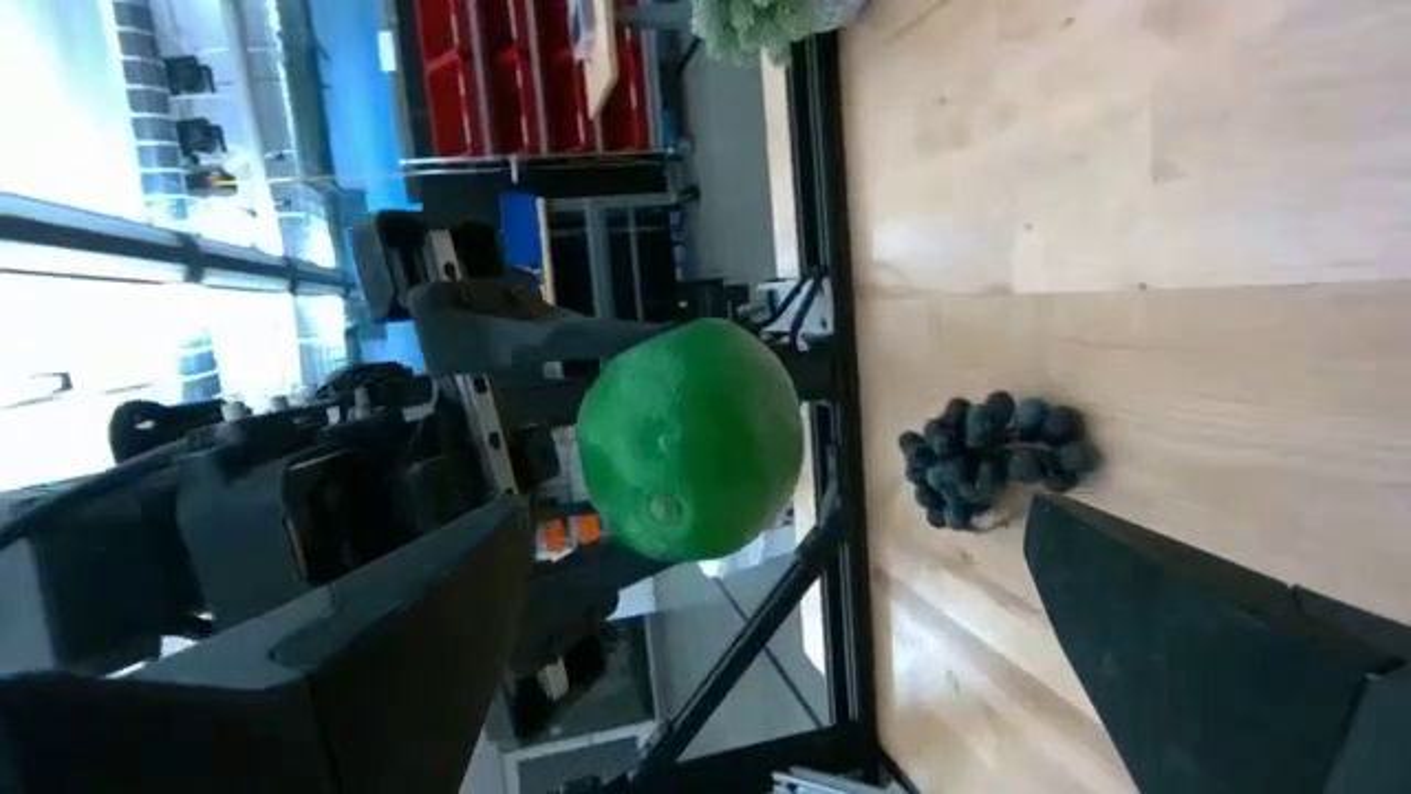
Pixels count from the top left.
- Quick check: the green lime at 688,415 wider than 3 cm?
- yes
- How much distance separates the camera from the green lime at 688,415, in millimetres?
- It's about 179 mm away.
